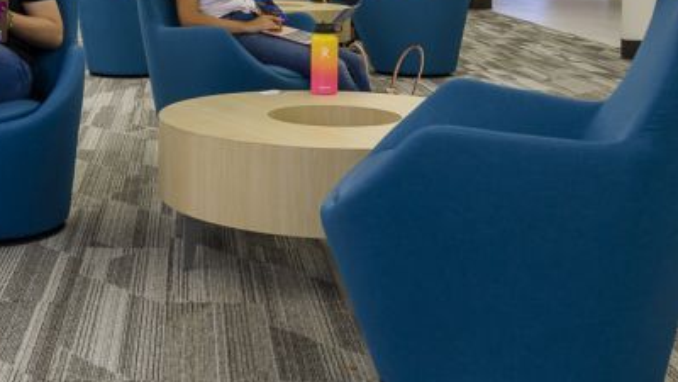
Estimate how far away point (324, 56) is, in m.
3.60
